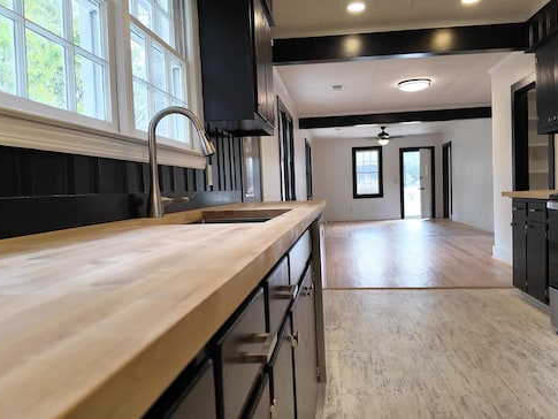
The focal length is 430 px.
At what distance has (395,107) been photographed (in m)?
7.71

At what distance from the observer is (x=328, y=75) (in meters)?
5.37

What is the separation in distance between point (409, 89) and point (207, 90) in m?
3.97

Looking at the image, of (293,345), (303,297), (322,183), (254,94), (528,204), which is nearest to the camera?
(293,345)

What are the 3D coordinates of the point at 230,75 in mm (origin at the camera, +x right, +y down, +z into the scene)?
(-279, -780, 2498)

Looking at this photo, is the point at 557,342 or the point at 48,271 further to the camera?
the point at 557,342

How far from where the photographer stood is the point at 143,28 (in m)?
1.90

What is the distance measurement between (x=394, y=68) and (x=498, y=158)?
5.45 feet

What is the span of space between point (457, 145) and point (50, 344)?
10837mm

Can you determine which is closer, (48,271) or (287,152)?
(48,271)

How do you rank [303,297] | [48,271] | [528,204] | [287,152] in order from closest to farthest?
[48,271]
[303,297]
[528,204]
[287,152]

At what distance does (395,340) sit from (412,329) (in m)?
0.23

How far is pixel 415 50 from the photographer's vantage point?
3.95 metres

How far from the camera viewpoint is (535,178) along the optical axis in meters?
4.97

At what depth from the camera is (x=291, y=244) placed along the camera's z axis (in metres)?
1.09

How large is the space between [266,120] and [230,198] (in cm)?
61

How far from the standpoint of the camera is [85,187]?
1.40 metres

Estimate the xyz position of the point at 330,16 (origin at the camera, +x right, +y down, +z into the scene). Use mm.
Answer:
(454, -1681, 3706)

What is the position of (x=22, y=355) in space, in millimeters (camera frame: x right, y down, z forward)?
(-186, 106, 319)

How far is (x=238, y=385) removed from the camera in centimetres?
64

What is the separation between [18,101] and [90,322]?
1045 millimetres

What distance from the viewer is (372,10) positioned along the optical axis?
3.59 m

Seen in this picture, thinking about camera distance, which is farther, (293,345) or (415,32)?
(415,32)
